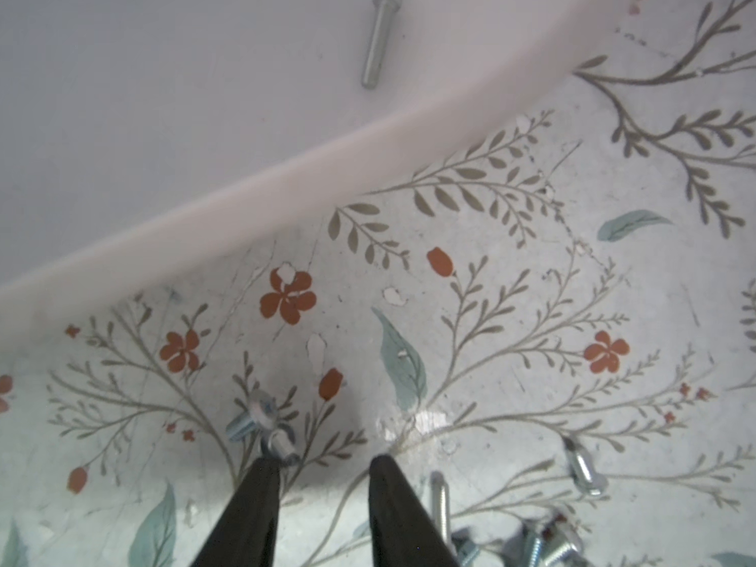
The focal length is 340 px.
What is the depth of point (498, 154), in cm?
10.2
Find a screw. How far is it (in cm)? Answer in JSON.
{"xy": [592, 481], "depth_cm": 11.2}
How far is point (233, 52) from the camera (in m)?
0.09
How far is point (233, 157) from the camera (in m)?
0.10
